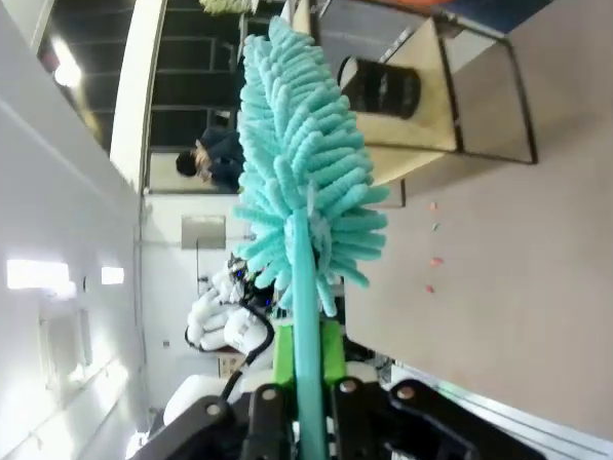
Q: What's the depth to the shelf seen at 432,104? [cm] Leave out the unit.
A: 45.4
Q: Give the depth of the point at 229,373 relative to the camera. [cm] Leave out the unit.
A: 306.9
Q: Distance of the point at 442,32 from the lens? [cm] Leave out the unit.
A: 43.1
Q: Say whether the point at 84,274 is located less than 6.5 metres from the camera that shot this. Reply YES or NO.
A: YES
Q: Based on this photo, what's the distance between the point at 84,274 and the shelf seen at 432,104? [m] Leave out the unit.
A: 3.751
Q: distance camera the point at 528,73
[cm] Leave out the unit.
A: 45.2
